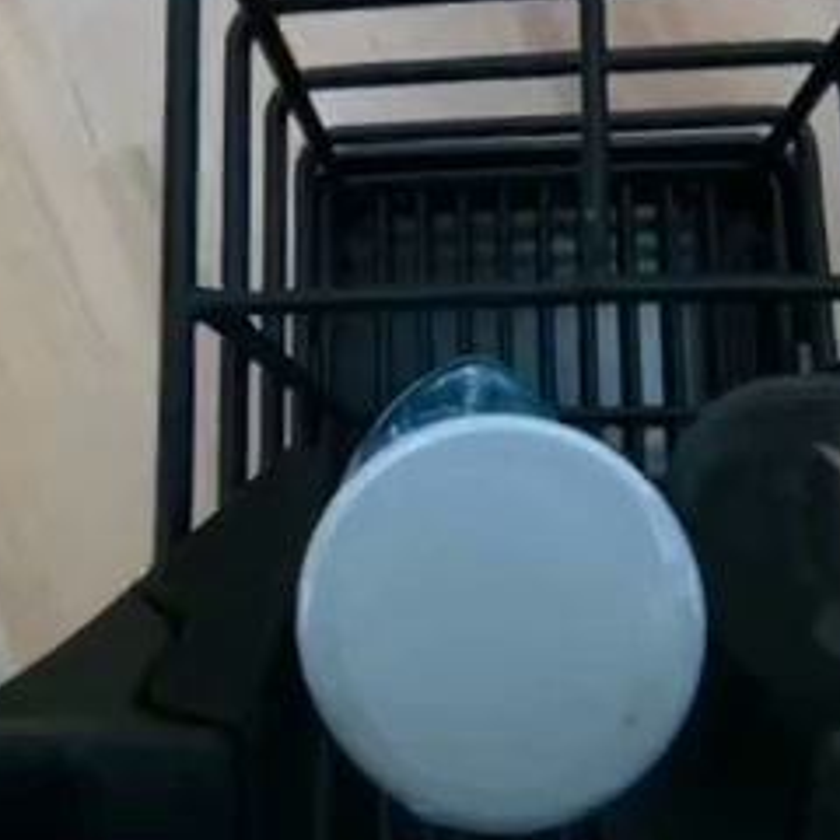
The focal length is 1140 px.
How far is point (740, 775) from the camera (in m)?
0.07
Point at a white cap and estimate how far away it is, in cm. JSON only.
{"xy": [502, 610], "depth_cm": 6.3}
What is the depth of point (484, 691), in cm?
6.3
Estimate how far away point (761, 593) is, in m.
0.07
